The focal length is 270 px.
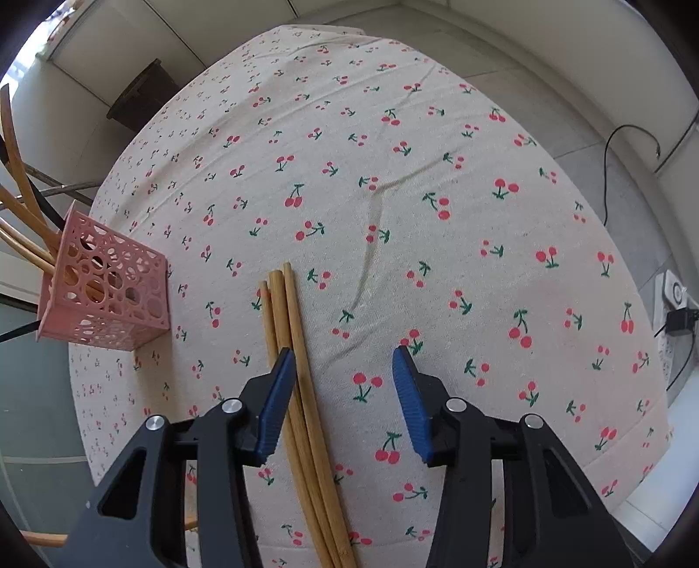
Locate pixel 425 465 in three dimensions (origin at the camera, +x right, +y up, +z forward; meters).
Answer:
(0.039, -0.086, 0.107)

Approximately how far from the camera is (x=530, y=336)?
0.11m

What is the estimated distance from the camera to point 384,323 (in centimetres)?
12.9

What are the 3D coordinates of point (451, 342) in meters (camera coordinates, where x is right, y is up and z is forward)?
(0.050, -0.025, 0.118)

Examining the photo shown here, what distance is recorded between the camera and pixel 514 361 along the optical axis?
0.348 ft

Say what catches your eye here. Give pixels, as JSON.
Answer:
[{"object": "pink perforated plastic basket", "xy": [109, 297]}]

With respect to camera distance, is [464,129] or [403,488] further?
[464,129]

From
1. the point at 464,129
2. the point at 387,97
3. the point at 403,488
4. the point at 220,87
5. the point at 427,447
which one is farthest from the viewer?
the point at 220,87

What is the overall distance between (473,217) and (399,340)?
7.5 cm

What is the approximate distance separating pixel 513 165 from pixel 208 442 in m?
0.19

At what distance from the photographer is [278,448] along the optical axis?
0.13 metres

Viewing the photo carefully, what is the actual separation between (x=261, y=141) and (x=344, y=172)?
0.09m

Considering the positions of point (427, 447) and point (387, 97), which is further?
point (387, 97)

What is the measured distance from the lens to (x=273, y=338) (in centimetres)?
14.1

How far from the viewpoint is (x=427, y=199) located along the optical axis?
136mm

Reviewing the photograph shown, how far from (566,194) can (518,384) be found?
112 millimetres

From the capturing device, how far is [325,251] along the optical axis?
0.15 meters

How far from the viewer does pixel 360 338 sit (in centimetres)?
13.1
